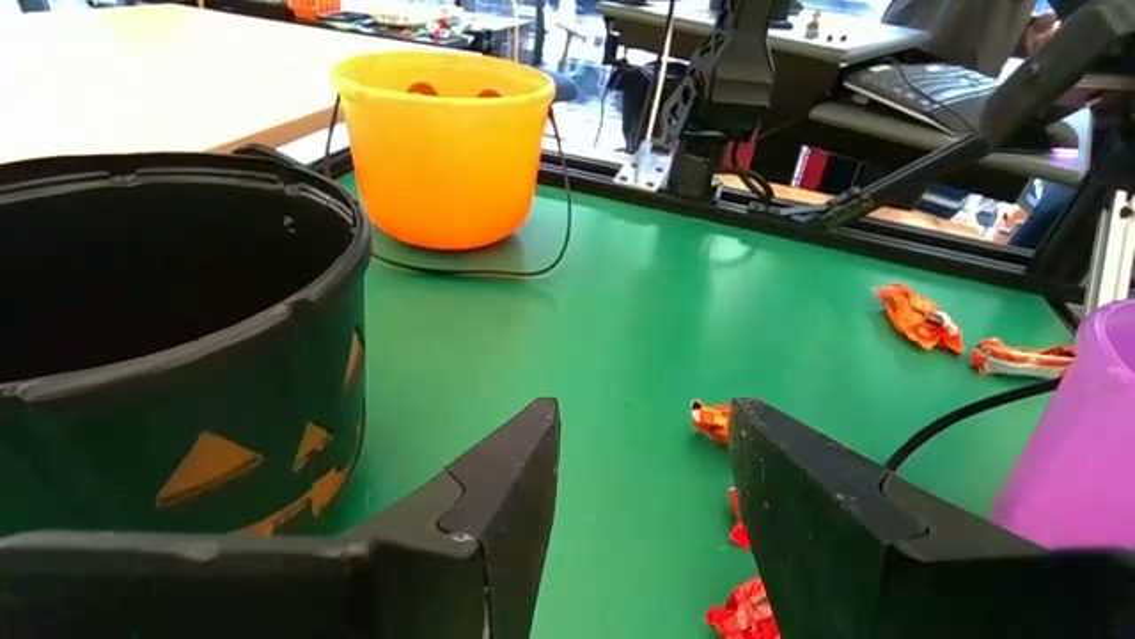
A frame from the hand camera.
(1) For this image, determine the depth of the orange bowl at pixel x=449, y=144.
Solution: I'd estimate 16.4 in.
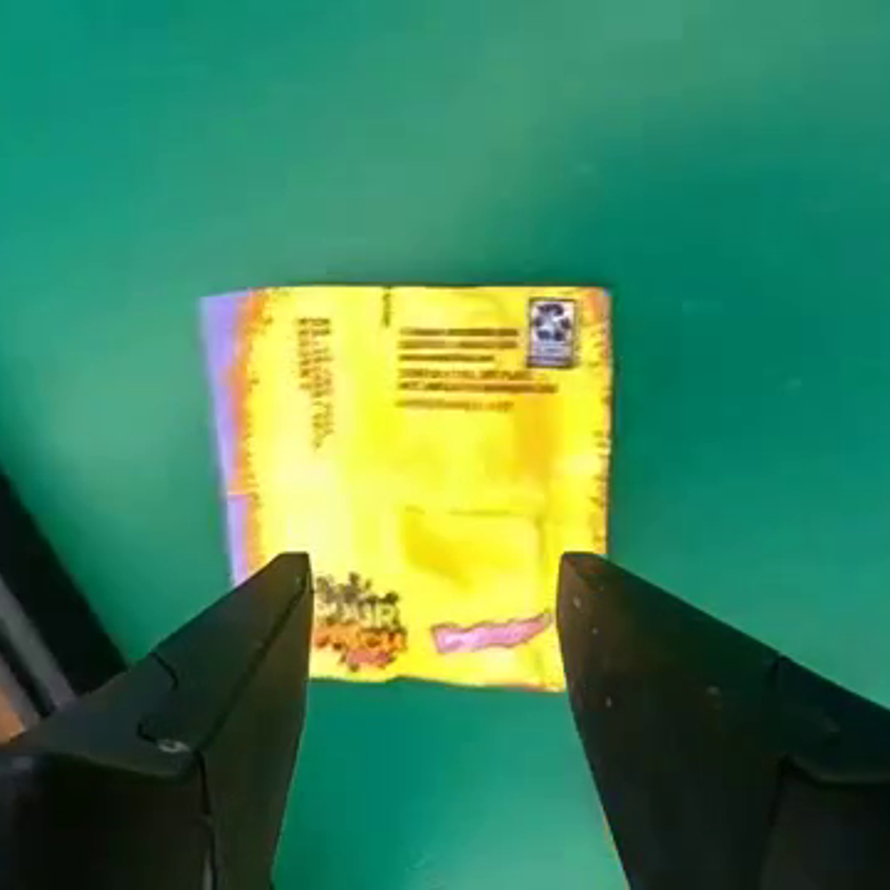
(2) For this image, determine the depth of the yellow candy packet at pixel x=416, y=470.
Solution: I'd estimate 6.0 in.
